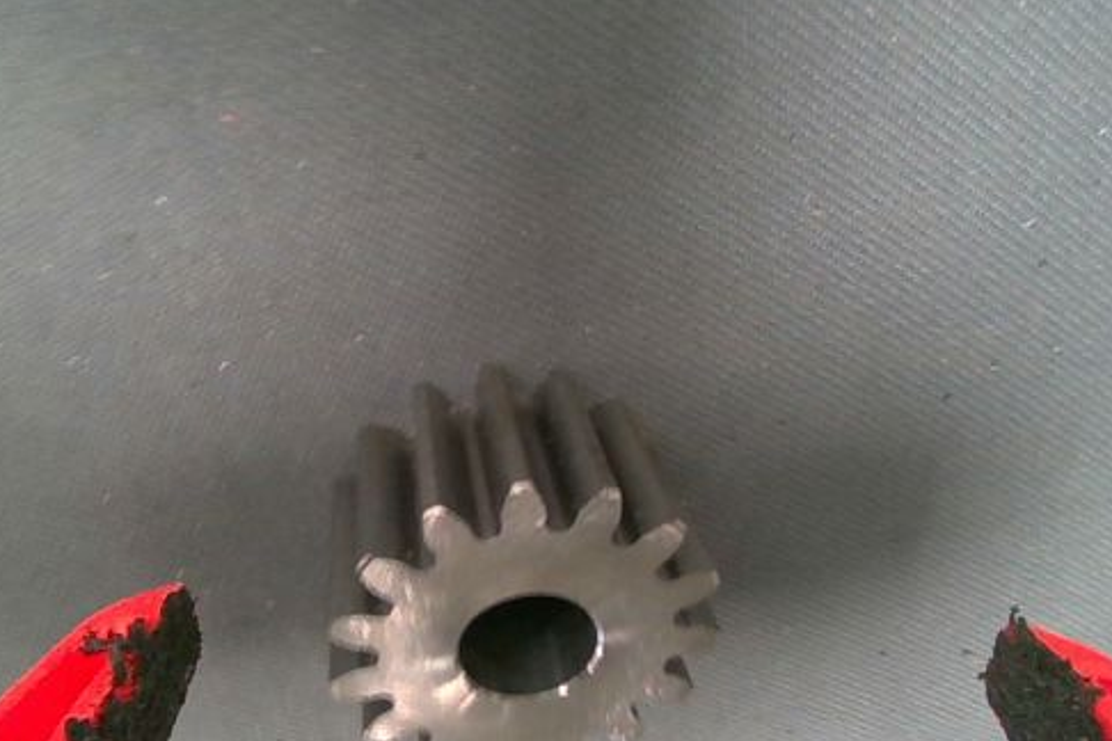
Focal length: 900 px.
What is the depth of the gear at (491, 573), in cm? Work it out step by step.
Real span ≈ 4.0 cm
Opposite edges: (340, 565), (717, 585)
Apparent span = sqrt((717 - 340)^2 + (585 - 565)^2) = 378 px
Distance = focal length * real span / apparent span = 900 * 4.0 / 378 = 9.5 cm
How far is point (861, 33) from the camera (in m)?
0.092
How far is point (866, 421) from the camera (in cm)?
11.7
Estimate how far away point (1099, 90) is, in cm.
9.8
